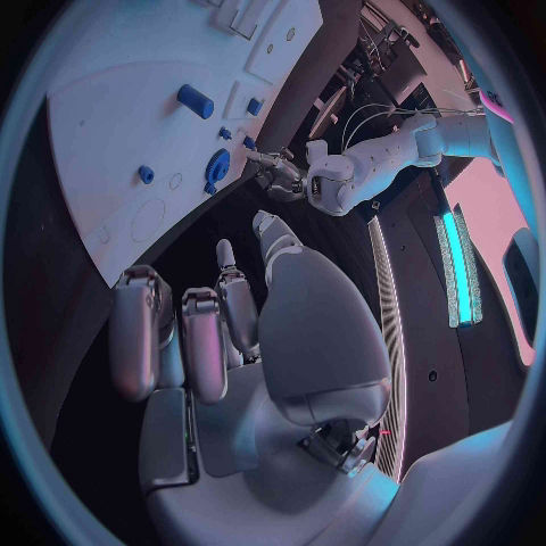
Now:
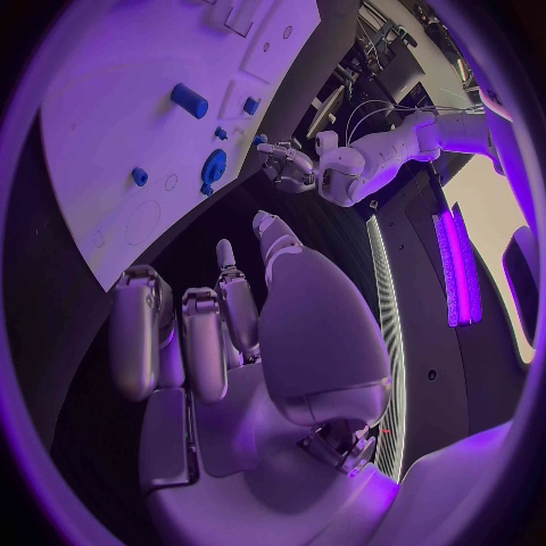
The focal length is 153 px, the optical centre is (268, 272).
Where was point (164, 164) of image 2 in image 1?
[169, 163]
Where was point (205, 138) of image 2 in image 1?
[209, 138]
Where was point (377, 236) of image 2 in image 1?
[378, 236]
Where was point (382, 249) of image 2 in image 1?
[384, 249]
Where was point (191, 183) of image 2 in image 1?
[195, 182]
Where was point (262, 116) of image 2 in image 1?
[264, 118]
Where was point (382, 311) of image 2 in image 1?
[383, 311]
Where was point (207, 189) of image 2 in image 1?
[211, 188]
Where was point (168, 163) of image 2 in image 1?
[174, 162]
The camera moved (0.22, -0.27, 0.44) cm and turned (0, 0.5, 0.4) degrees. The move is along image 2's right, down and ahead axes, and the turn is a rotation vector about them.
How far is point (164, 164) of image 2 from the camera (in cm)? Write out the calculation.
Match in image 1: (169, 163)
Lens distortion: too large to triangulate
Estimated depth ≈ 14.4 cm
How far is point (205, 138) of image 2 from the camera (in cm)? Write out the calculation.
Match in image 1: (209, 138)
Lens distortion: too large to triangulate
Estimated depth ≈ 18.5 cm
